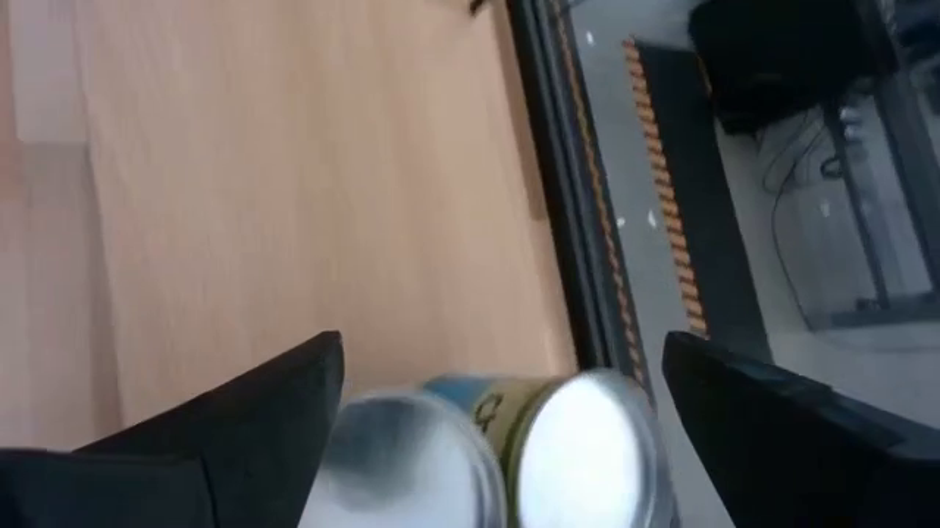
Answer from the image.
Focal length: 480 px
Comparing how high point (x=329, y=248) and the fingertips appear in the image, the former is higher.
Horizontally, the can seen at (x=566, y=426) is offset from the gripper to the right.
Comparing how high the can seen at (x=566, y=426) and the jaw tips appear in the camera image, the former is lower.
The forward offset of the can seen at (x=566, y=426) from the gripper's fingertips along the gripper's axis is 22 mm.
